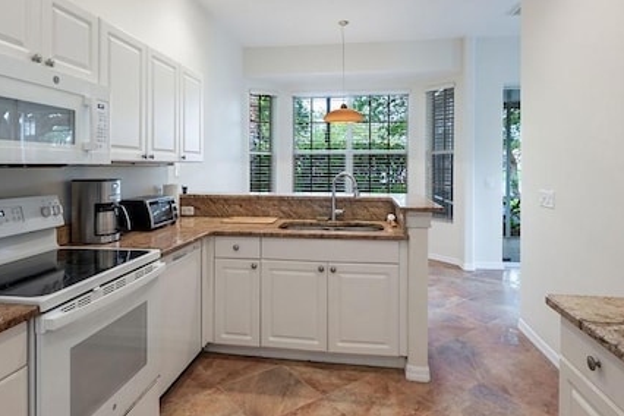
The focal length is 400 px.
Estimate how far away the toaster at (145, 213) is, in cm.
272.1
